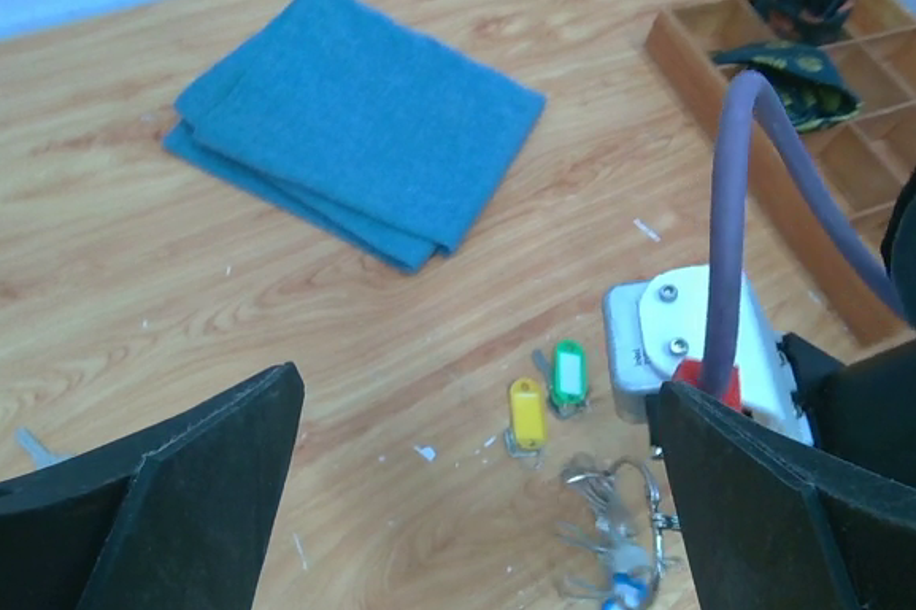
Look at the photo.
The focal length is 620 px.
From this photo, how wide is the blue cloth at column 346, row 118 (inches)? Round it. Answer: Roughly 10 inches
